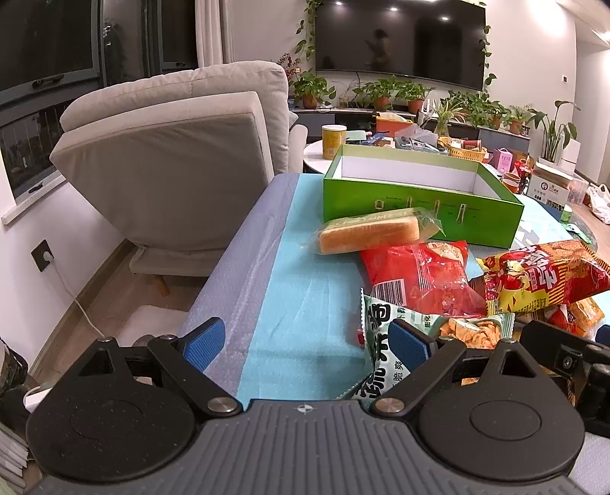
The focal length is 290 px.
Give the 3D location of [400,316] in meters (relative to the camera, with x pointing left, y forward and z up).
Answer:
(-0.063, 0.177, -0.040)

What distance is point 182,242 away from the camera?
83.6 cm

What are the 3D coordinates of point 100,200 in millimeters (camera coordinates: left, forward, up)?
(554, 621, 148)

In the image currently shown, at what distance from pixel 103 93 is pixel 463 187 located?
0.82 metres

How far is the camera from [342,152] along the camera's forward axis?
19.35 inches

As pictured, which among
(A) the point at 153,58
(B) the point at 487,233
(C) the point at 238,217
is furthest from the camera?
(A) the point at 153,58

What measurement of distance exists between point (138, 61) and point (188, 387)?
76.31 inches

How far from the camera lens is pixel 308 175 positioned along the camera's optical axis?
1.818 feet

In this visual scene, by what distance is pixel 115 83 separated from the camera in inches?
41.26

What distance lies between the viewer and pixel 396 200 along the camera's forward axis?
0.34 m

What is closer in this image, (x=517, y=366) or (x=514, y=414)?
(x=514, y=414)

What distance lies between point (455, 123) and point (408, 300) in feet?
8.44

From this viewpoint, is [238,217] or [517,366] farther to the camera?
[238,217]

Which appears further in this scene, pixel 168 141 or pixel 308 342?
pixel 168 141

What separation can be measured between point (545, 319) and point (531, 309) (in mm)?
38

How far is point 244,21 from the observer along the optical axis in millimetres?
1824

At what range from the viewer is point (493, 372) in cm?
6.6

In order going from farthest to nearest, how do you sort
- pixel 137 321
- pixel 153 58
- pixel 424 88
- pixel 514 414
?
1. pixel 424 88
2. pixel 153 58
3. pixel 137 321
4. pixel 514 414

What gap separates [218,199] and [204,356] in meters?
0.59

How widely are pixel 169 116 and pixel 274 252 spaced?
1.130 ft

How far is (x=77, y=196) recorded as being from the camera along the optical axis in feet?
2.81

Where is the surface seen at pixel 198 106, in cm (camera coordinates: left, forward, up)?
(19.2, 44.3, 27.1)

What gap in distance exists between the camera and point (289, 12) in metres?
1.78
